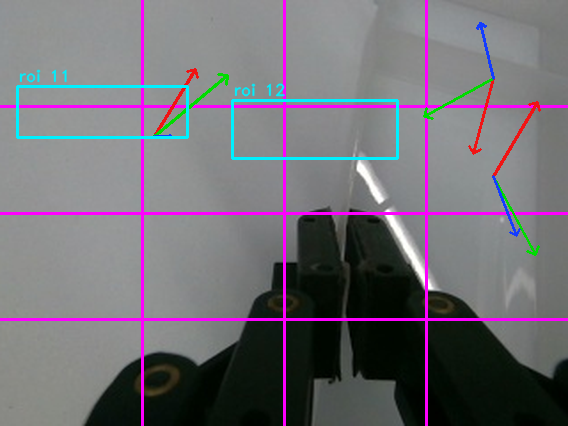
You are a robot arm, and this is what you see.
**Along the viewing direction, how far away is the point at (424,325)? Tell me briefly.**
Roughly 6.3 cm from the viewpoint.

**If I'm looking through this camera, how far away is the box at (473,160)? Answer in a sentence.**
I'd say 13.0 cm.

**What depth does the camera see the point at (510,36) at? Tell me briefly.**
Roughly 14.0 cm.

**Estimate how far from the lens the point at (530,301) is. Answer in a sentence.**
It's roughly 10.6 cm from the lens.

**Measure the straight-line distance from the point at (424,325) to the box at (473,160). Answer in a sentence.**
They're about 8.7 cm apart.

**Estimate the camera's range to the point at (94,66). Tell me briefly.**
Roughly 12.6 cm.

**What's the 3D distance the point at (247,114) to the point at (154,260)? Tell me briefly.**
About 5.4 cm apart.

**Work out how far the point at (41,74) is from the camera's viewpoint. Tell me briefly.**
Maybe 12.4 cm.

